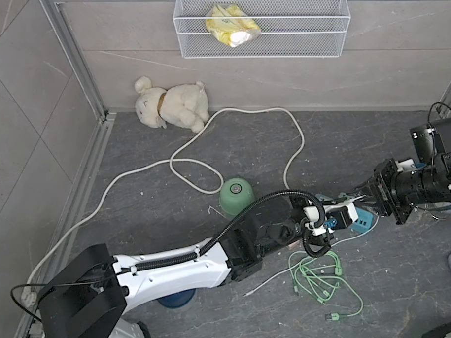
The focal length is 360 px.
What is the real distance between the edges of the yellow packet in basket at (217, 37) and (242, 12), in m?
0.101
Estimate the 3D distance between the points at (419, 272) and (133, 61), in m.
0.993
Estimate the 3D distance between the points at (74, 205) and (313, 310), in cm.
72.2
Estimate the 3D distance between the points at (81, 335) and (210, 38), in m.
0.686
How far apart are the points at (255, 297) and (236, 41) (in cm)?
61.0
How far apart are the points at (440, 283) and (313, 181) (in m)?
0.402
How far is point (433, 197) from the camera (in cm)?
56.1
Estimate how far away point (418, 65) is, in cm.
113.5
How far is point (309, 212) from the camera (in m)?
0.637
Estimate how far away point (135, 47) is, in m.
1.076
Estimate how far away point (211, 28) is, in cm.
87.4
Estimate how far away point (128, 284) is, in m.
0.451
